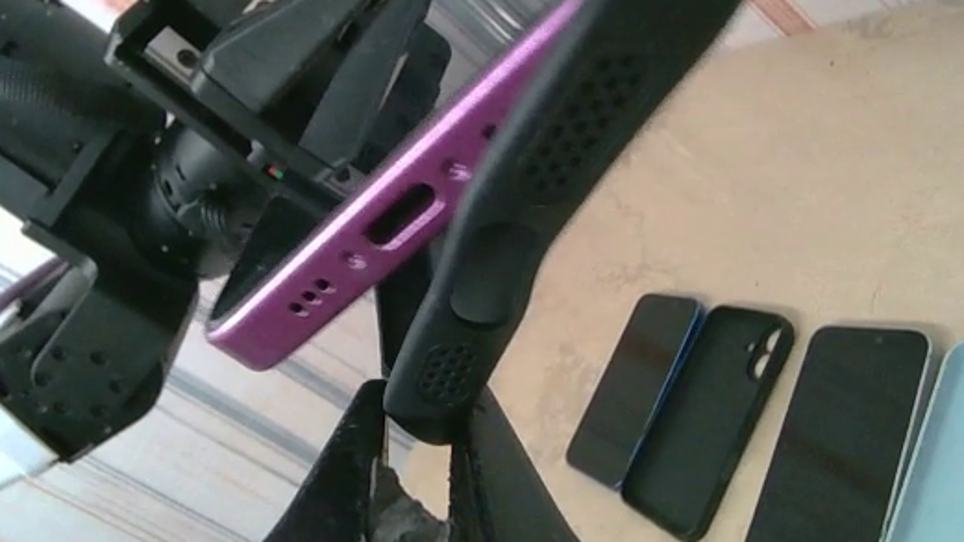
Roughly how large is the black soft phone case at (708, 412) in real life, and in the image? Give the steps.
Real size ≈ 14.9 cm
Endpoints: (657, 524), (754, 312)
Apparent size = √((754 − 657)² + (524 − 312)²) = 233 px
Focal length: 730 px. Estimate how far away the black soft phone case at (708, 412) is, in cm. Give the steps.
Distance from the camera = focal length × real size / apparent size = 730 × 14.9 / 233 = 46.7 cm
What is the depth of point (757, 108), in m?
0.623
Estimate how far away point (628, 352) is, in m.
0.557
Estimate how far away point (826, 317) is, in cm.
43.9
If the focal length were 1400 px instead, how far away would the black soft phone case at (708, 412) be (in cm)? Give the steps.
Distance from the camera = focal length × real size / apparent size = 1400 × 14.9 / 233 = 89.5 cm
